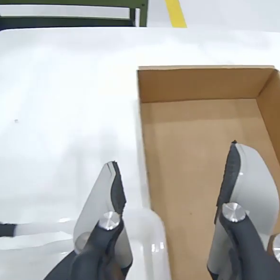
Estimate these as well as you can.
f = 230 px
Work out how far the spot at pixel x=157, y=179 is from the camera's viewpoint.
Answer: Estimated at 30.9 cm.
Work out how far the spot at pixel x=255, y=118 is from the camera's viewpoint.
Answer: Estimated at 36.0 cm.
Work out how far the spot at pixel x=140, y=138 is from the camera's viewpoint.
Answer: Estimated at 34.6 cm.
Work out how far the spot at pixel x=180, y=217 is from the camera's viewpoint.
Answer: Estimated at 28.2 cm.
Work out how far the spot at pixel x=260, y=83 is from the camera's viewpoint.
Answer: Estimated at 35.2 cm.
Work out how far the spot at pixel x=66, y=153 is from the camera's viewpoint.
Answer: Estimated at 33.6 cm.
